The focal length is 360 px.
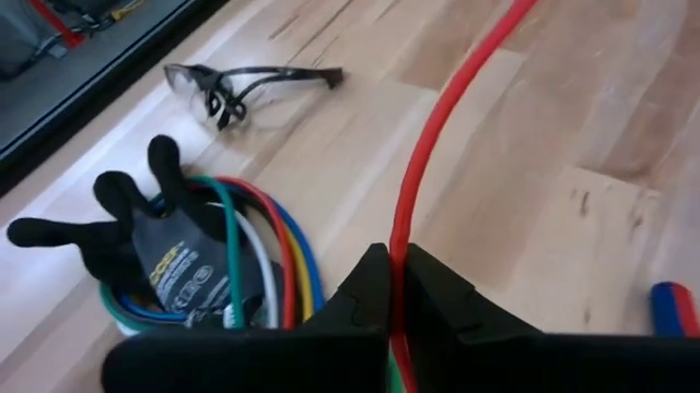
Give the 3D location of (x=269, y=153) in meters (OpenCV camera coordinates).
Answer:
(-0.057, -0.032, 0.243)

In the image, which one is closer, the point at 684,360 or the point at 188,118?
the point at 684,360

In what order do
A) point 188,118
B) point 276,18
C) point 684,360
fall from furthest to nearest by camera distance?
point 276,18 → point 188,118 → point 684,360

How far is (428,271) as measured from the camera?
83 millimetres

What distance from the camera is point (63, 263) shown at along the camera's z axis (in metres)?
0.23

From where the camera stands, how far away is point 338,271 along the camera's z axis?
0.611 feet

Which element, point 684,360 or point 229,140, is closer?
point 684,360

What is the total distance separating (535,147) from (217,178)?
0.20 metres

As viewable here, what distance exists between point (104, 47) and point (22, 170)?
2.69 meters

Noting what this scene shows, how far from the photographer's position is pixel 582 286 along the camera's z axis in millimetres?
156

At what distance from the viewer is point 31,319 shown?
21.5 centimetres

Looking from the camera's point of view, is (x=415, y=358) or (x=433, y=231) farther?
(x=433, y=231)

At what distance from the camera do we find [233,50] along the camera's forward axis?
1.065 ft

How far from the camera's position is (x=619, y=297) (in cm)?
15.0

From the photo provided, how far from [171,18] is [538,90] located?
341mm

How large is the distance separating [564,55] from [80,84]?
0.39 metres

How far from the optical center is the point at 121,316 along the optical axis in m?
0.18

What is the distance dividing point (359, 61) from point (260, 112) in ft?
0.28

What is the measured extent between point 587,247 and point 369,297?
0.466ft

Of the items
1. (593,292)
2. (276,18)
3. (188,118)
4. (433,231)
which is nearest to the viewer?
(593,292)

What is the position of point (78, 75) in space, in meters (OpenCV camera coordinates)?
(-1.750, -0.793, 2.226)

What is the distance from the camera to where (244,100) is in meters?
0.28

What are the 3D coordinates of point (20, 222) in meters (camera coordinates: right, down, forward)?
(-0.186, 0.012, 0.196)
